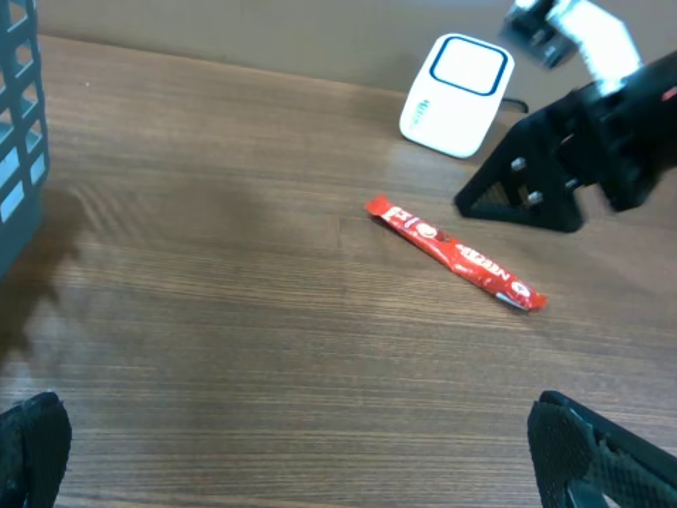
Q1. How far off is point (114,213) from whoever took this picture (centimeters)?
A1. About 32.9cm.

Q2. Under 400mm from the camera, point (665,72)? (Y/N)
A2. Y.

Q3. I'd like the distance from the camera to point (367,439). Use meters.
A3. About 0.249m.

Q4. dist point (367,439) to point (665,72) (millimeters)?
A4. About 235mm.

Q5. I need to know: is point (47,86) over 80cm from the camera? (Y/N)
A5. N.

